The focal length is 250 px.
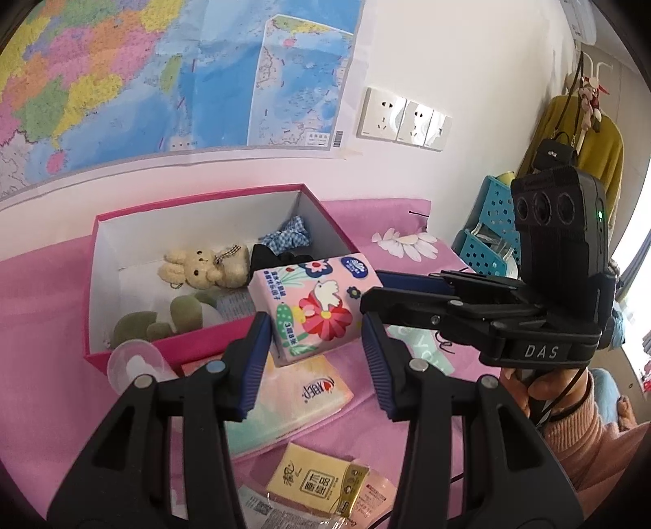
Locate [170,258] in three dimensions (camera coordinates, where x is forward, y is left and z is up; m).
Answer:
(0.286, 0.187, -0.003)

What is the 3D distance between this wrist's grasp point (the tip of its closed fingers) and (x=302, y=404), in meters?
0.093

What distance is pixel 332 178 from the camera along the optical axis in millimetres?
411

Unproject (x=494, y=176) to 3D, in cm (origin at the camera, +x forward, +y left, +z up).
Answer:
(69.2, -63.9, 28.4)

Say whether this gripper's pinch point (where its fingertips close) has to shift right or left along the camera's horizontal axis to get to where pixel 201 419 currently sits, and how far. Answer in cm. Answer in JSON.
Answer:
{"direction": "left", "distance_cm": 3.1}

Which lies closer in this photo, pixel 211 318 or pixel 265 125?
pixel 211 318

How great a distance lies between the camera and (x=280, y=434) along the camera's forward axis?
0.155m

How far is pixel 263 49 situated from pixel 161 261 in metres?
0.307

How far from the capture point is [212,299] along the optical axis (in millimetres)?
245

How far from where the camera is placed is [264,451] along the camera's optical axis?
0.171 m

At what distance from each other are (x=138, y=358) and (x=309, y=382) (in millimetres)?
133

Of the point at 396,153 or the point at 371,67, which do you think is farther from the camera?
the point at 396,153

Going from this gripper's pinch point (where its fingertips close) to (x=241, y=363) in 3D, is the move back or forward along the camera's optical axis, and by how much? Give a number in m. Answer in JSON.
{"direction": "back", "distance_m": 0.050}

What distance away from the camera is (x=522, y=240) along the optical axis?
0.460 ft

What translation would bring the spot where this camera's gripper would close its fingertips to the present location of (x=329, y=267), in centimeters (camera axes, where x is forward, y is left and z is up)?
(1.1, -0.8, 2.8)

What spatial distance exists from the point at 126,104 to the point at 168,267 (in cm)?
21.1

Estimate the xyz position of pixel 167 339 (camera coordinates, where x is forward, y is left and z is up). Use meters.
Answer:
(0.151, 0.107, -0.060)

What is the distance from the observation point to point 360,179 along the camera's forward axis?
44.0 cm

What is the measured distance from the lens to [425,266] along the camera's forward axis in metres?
0.434

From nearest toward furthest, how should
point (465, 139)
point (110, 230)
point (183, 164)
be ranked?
point (110, 230), point (183, 164), point (465, 139)

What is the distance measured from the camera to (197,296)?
0.239 meters

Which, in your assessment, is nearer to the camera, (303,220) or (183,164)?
(183,164)

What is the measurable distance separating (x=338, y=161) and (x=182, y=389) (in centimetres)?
39.1

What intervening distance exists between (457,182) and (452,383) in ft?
2.215

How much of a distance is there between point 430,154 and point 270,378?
1.712 feet

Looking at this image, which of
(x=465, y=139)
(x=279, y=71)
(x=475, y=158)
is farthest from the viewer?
(x=475, y=158)

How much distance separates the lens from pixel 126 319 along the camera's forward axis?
0.185 m
